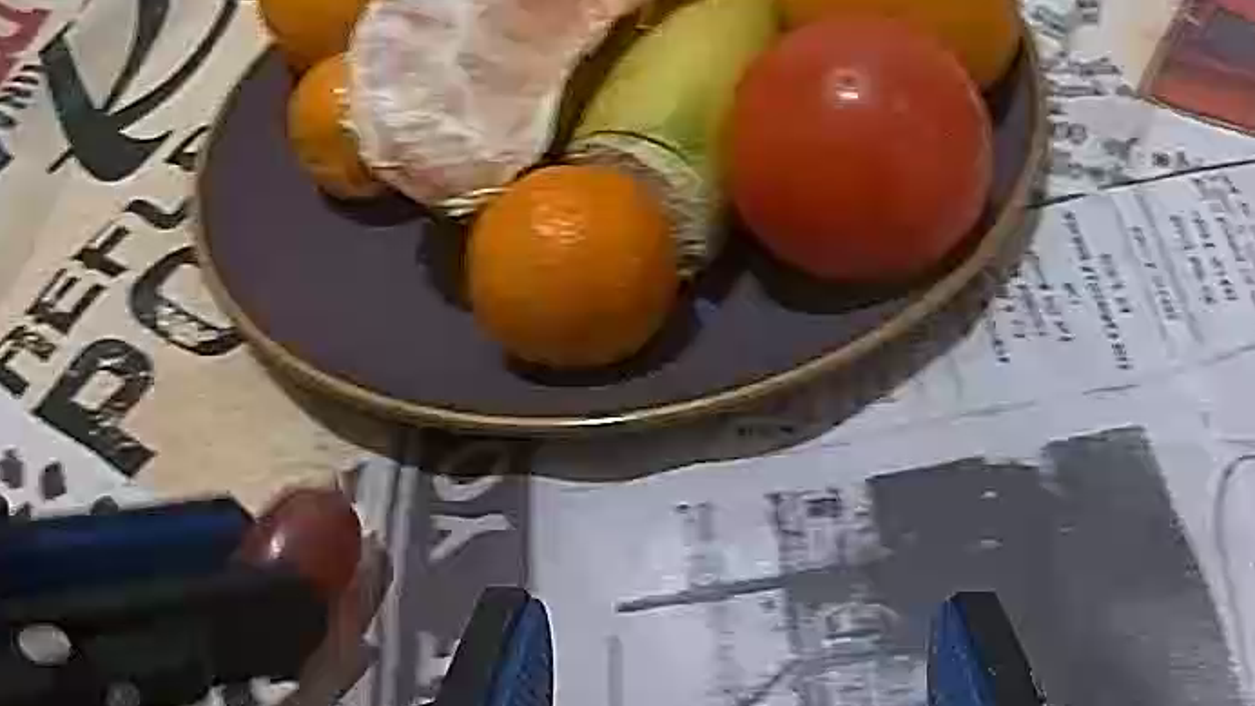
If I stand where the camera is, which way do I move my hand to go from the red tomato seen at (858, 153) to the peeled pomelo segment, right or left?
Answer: left
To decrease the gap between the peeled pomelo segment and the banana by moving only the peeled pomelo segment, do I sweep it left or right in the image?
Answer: right
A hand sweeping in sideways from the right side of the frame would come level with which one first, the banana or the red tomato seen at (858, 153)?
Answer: the red tomato
